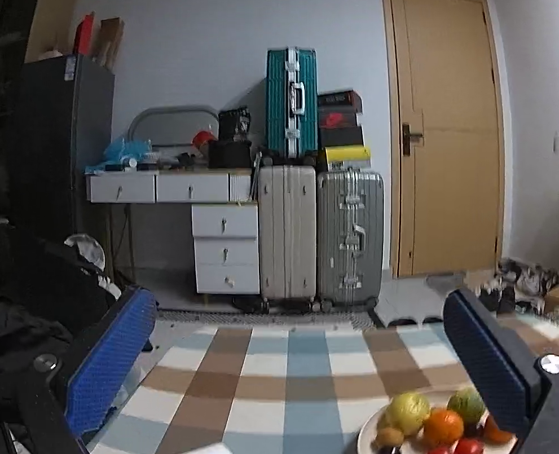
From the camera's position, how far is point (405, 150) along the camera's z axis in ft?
7.342

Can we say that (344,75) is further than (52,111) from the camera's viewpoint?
Yes

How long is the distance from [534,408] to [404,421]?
0.300 m

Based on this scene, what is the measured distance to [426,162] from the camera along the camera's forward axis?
224.9 centimetres

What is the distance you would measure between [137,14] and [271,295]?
87.36 inches

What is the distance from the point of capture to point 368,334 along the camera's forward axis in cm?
58.8

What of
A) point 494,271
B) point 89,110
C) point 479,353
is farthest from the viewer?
point 494,271

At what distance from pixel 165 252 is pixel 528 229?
2.591 m

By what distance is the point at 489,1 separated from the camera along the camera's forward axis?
6.694 feet

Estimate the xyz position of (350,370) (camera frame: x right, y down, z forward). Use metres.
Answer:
(0.101, 0.215, 0.474)

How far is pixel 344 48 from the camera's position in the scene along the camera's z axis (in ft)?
7.002

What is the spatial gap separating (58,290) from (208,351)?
336 mm

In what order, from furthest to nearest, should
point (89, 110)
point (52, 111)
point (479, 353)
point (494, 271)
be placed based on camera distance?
point (494, 271)
point (89, 110)
point (52, 111)
point (479, 353)

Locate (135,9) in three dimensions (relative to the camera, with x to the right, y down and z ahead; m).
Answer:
(-1.142, -1.618, 2.093)

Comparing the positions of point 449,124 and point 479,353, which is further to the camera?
point 449,124

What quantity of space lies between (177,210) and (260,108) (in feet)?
2.868

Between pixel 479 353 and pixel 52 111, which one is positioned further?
pixel 52 111

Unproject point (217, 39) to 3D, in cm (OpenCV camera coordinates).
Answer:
(-45.1, -129.3, 213.1)

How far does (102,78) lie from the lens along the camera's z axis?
1.970m

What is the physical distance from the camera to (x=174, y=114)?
7.117ft

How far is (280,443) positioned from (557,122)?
2.389 meters

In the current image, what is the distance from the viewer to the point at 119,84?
2180 mm

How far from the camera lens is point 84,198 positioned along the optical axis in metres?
1.859
